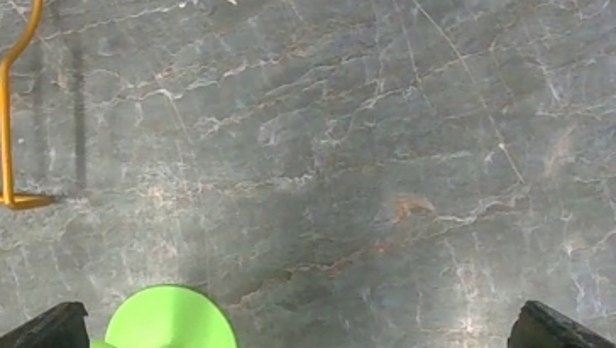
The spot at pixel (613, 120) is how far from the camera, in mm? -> 348
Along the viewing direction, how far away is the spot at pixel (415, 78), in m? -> 0.363
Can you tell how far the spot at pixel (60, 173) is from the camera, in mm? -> 396
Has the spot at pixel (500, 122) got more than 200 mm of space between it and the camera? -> yes
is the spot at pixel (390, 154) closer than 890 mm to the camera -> yes
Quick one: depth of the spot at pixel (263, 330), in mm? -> 380
